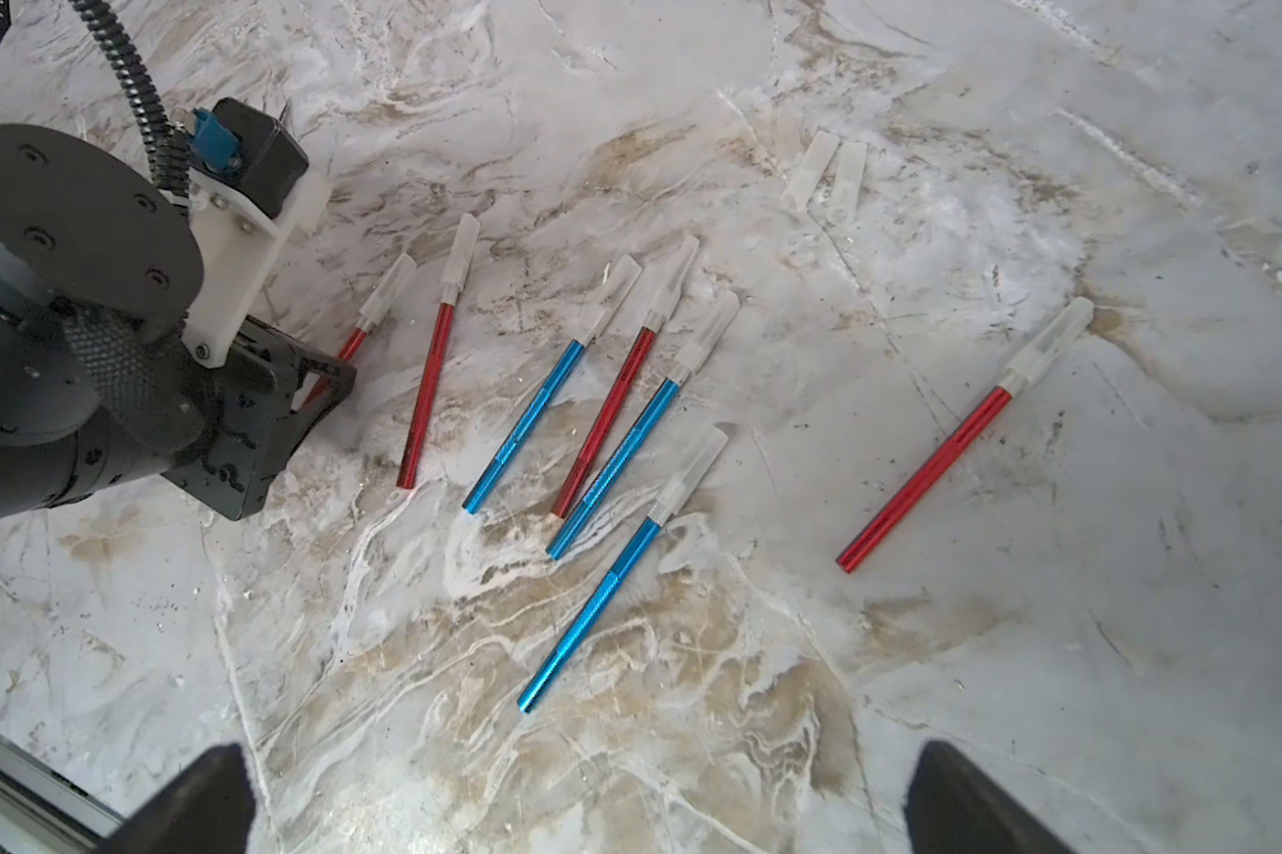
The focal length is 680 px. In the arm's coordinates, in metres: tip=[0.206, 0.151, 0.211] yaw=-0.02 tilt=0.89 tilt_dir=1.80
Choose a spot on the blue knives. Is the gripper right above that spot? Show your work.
Blue knives: pixel (527, 423)
Where the gripper would land: (728, 728)
Offset right in the picture ≈ -0.086 m
Offset up in the picture ≈ 0.125 m
Picture right, in the arm's axes = (cos(yaw), sin(yaw)) = (cos(-0.02), sin(-0.02)) = (1.000, -0.020)
Picture up, in the arm's axes = (-sin(yaw), cos(yaw)) = (0.020, 1.000)
Move = offset right * picture right + offset up * picture up = -0.086 * (1.000, -0.020) + 0.125 * (0.020, 1.000) = (-0.083, 0.127) m
New position = tip + move = (0.206, 0.151) + (-0.083, 0.127) = (0.123, 0.278) m
Length of the move = sqrt((-0.083)^2 + 0.127^2) = 0.152 m
Lined up (within 0.02 m)? 0.152 >= 0.02, so no
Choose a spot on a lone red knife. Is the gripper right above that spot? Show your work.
Lone red knife: pixel (957, 447)
Where the gripper would land: (728, 728)
Offset right in the picture ≈ 0.100 m
Offset up in the picture ≈ 0.099 m
Picture right, in the arm's axes = (cos(yaw), sin(yaw)) = (cos(-0.02), sin(-0.02)) = (1.000, -0.020)
Picture up, in the arm's axes = (-sin(yaw), cos(yaw)) = (0.020, 1.000)
Move = offset right * picture right + offset up * picture up = 0.100 * (1.000, -0.020) + 0.099 * (0.020, 1.000) = (0.102, 0.097) m
New position = tip + move = (0.206, 0.151) + (0.102, 0.097) = (0.308, 0.248) m
Length of the move = sqrt(0.102^2 + 0.097^2) = 0.141 m
Lined up (within 0.02 m)? 0.141 >= 0.02, so no
